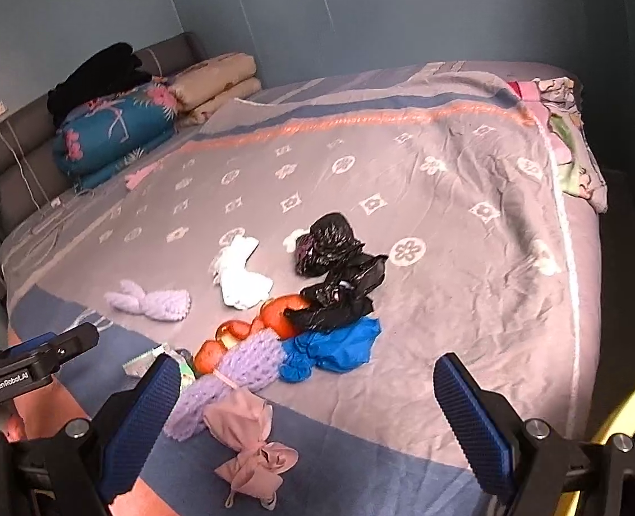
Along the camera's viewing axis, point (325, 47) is 168 centimetres out.
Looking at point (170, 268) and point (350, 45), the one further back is point (350, 45).
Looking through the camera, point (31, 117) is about 135 centimetres away.
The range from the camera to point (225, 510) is 20 centimetres.
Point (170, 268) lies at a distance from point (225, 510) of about 42 centimetres.
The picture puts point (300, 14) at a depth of 160 centimetres.
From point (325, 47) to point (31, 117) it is 176 centimetres.
